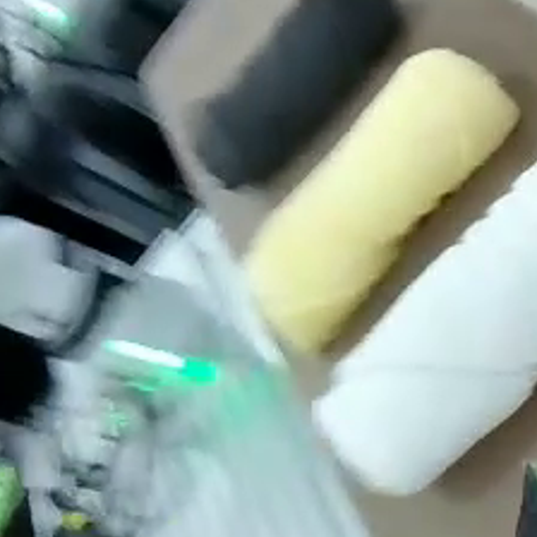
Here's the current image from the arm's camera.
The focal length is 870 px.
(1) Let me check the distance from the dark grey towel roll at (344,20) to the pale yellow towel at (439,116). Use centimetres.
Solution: Approximately 18.3 cm.
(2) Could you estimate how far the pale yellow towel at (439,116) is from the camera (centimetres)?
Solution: 52.6 cm, roughly.
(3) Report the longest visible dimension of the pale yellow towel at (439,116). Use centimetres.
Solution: close to 21.5 cm
